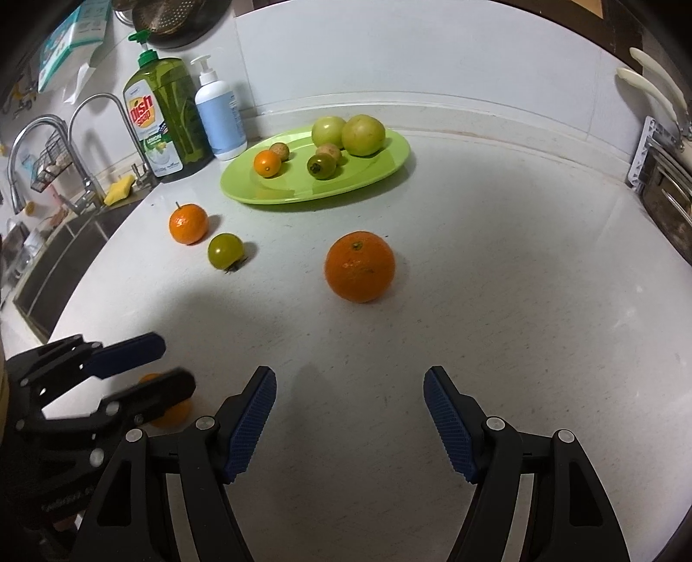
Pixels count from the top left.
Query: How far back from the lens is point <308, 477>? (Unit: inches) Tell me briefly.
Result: Roughly 4.3 in from the viewpoint.
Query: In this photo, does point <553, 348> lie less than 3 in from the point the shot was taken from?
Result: no
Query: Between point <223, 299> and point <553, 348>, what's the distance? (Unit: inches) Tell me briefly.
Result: Best guess: 9.1 in.
